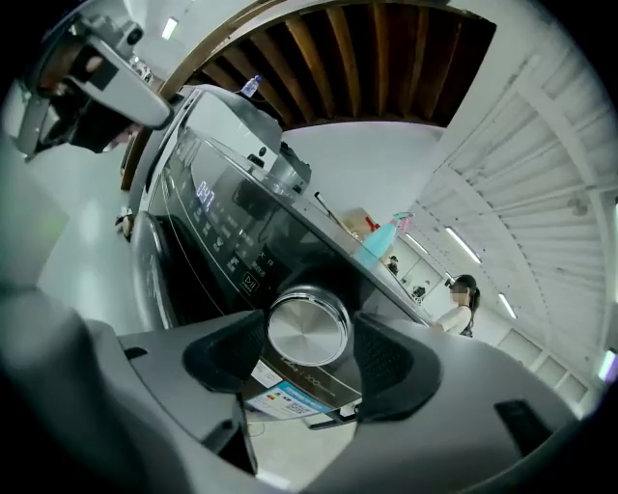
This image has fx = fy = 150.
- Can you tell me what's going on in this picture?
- A wide, tilted gripper view shows two dark jaws around a round silver knob on a dark appliance panel with a lit display, with a person in the background of a white room.
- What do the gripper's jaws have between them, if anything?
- A round silver knob
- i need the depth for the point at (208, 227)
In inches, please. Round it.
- 6 inches
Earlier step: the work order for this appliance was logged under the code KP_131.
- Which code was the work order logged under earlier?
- The work order was logged under KP_131.
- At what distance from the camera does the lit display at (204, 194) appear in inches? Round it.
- 6 inches
